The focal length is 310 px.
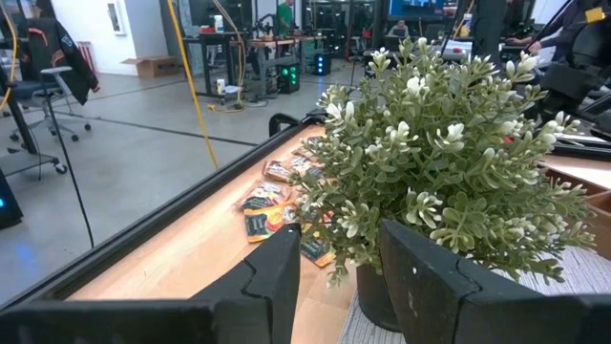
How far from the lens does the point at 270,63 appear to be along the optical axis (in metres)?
4.255

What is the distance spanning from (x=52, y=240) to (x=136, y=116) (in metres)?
2.421

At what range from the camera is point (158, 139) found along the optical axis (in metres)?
3.007

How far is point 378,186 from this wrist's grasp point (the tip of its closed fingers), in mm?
64

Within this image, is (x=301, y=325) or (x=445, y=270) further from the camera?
(x=301, y=325)

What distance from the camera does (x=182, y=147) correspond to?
112.35 inches

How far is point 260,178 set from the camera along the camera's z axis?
52.2 cm

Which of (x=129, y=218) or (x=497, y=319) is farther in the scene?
(x=129, y=218)

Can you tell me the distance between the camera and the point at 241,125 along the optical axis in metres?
3.355

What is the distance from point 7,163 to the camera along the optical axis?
2.165 m

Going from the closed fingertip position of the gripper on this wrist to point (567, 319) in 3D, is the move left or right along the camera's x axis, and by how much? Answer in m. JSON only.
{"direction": "right", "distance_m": 0.020}

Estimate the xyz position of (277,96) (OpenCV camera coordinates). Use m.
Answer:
(-0.450, -1.144, 4.520)

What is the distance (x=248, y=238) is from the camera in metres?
0.375

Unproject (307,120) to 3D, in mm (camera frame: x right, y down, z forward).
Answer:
(-1, -134, 765)

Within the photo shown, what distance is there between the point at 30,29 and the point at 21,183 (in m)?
1.486

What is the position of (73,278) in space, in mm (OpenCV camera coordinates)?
(-232, 102, 301)

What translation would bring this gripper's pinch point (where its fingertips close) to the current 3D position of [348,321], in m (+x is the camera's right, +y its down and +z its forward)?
(0.026, 0.110, 0.162)

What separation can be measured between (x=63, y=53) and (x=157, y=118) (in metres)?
1.036

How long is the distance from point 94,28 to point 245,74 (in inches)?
135.61

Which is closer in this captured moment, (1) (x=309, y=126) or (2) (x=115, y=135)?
(1) (x=309, y=126)

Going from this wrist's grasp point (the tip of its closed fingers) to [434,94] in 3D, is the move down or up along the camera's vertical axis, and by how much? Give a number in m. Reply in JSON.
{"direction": "up", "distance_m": 0.064}

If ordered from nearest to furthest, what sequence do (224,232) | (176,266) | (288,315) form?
1. (288,315)
2. (176,266)
3. (224,232)

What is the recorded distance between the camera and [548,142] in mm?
164

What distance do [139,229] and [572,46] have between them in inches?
25.22

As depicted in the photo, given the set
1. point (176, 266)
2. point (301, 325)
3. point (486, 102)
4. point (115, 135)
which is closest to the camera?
point (486, 102)

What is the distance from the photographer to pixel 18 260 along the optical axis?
1.489 meters

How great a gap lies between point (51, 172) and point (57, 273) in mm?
2709
